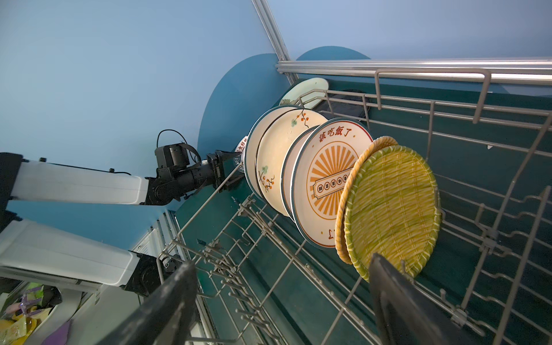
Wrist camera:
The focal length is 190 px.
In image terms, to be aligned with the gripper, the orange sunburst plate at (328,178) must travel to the left.
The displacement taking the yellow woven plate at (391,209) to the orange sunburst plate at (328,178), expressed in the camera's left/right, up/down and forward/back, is 7.9 cm to the left, 3.6 cm up and 4.2 cm forward.
